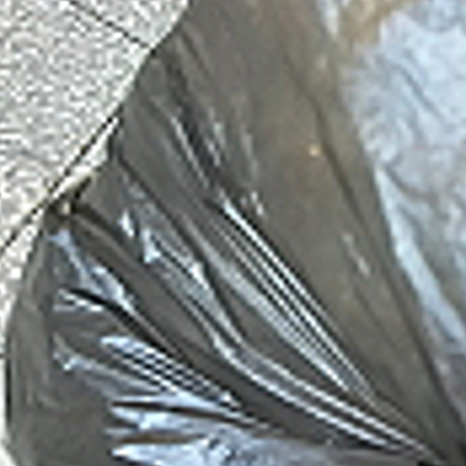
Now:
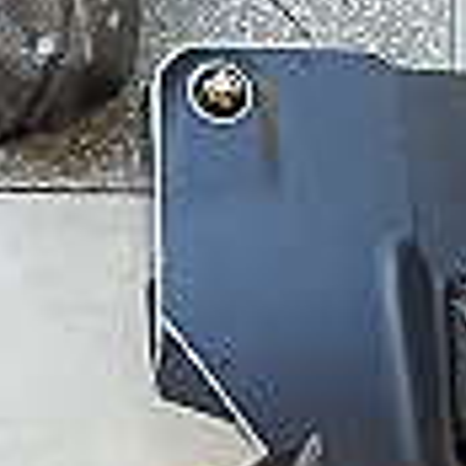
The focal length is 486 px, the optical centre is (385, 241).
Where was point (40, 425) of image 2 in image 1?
out of view
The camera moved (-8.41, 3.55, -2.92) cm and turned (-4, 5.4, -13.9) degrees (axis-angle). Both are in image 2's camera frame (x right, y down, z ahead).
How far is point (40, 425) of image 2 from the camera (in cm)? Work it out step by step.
Same point in image 1: out of view, so can't triangulate
Estimated depth ≈ 60.9 cm
